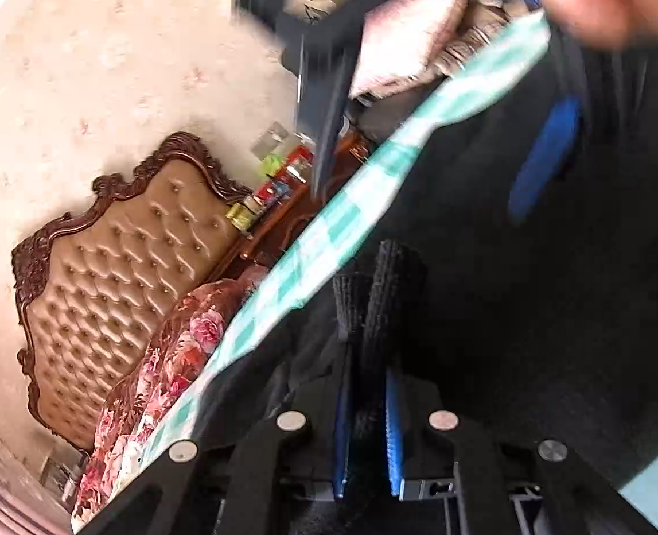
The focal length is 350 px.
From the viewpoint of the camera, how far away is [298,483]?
0.211 ft

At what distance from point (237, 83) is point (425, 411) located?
1.639 m

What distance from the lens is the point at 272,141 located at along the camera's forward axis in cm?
151.0

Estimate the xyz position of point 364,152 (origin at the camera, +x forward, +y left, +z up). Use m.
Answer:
(1.163, -0.115, 0.391)

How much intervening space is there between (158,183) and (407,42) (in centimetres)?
118.2

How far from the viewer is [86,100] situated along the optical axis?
1.289 m

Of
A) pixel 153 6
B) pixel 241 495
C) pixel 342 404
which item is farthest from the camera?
pixel 153 6

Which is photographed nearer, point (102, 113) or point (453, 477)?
point (453, 477)

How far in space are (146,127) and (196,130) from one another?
0.826 ft

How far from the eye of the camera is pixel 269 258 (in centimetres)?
119.8

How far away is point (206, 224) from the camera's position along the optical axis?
1483 millimetres

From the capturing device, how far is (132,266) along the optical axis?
1.475 m

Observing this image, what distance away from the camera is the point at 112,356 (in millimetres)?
1569

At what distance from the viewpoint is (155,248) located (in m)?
1.473

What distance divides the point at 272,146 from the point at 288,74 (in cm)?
34.0

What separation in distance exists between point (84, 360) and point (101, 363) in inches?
4.77

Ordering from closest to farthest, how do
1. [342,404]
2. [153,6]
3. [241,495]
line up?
[241,495] < [342,404] < [153,6]

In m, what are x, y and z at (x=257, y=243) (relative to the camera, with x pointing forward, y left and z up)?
(1.176, 0.239, 0.081)

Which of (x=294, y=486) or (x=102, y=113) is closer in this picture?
(x=294, y=486)

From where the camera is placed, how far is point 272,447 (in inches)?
2.76

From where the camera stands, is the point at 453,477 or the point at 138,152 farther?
the point at 138,152

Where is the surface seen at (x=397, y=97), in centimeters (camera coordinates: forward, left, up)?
(83.9, -16.9, 44.3)
